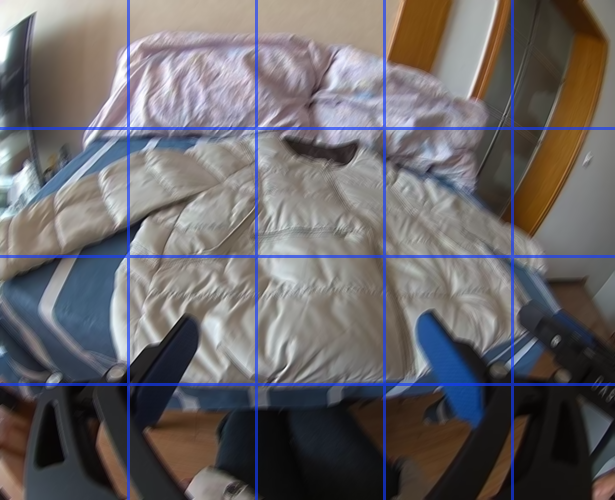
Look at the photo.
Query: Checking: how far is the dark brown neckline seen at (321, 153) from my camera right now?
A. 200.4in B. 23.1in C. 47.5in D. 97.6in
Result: B
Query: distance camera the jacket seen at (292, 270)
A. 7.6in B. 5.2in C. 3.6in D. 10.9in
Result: D
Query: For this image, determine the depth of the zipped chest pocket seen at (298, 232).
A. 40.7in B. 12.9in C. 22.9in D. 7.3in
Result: B
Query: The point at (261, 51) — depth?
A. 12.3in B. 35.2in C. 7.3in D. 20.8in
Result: D
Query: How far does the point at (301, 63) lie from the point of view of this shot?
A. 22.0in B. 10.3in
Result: A
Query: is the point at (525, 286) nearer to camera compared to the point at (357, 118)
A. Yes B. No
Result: A
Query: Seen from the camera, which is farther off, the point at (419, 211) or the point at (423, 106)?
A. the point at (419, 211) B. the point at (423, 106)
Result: B
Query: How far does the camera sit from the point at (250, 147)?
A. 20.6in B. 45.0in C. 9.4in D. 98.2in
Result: A
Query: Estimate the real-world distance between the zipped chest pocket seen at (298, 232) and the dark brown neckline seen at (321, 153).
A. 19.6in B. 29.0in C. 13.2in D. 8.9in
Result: C
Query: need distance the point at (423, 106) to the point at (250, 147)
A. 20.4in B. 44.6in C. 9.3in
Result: A
